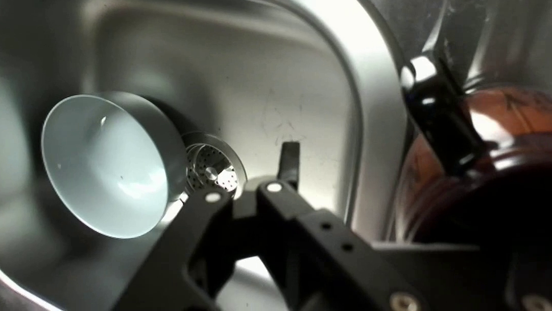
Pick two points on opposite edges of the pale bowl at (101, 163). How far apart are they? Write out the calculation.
Physical span ≈ 17.5 cm
Opposite edges: (69, 211), (153, 104)
Span in pixels = √((153 - 69)² + (211 - 104)²) = 136 px
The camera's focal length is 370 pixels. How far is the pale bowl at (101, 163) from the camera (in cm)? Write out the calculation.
Distance from the camera = focal length · physical span / span in pixels = 370 · 17.5 / 136 = 47.6 cm
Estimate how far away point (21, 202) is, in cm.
45.8
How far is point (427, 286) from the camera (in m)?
0.084
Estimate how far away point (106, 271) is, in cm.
47.7
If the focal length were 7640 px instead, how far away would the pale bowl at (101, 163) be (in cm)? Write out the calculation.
Distance from the camera = focal length · physical span / span in pixels = 7640 · 17.5 / 136 = 983.1 cm
